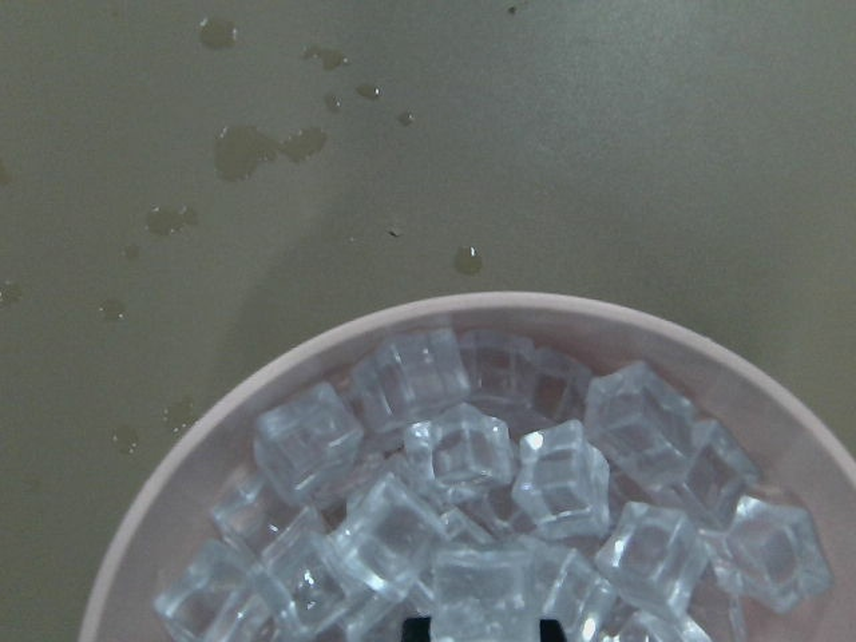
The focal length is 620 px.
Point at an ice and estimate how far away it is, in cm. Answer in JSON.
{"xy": [563, 478], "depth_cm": 17.5}
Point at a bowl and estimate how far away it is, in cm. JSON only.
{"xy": [795, 448], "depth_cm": 14.8}
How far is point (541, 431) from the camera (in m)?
0.180
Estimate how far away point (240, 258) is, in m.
0.236
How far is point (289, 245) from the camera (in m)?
0.236
